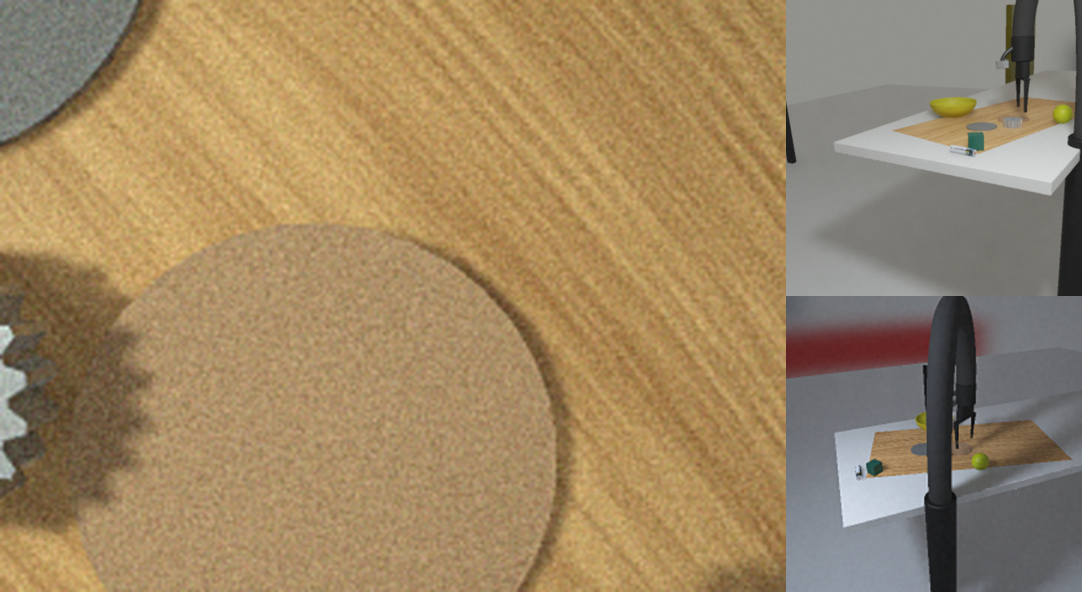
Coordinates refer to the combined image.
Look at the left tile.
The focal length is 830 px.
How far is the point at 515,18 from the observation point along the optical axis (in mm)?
164

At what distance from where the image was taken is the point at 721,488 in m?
0.170

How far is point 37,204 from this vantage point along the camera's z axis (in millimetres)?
152

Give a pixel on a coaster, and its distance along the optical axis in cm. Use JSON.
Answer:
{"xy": [311, 461], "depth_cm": 15.5}

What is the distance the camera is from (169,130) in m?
0.156

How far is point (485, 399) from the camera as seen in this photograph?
6.27 inches

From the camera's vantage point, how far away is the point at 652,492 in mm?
168
